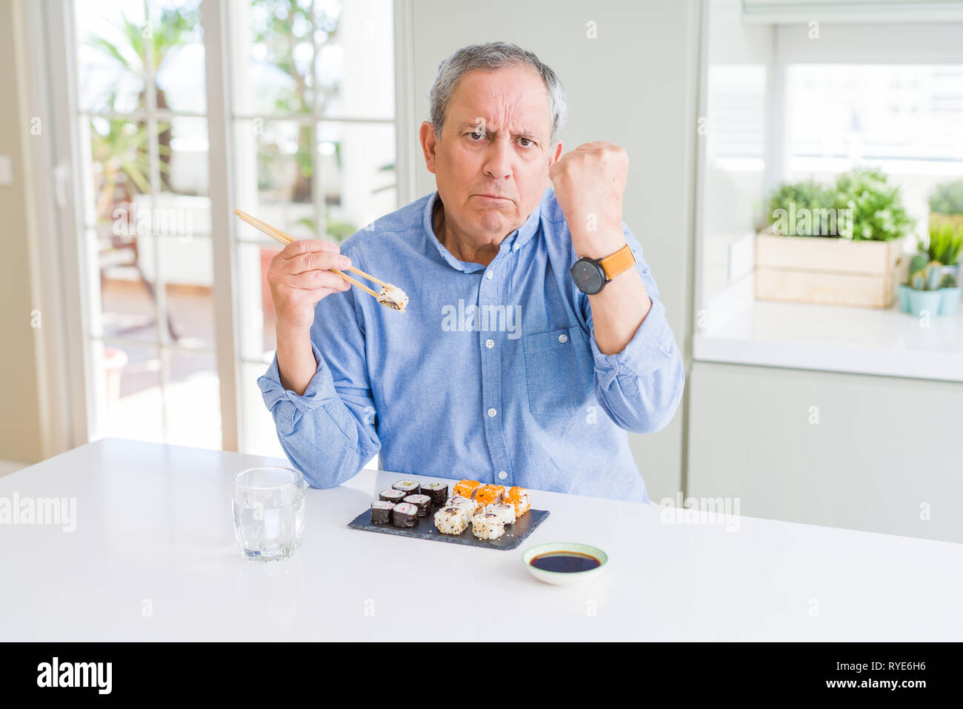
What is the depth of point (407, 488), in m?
1.437
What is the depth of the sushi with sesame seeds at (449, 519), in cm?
131.6
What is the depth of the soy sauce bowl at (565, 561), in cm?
120.5
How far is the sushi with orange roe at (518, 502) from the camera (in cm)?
137.9
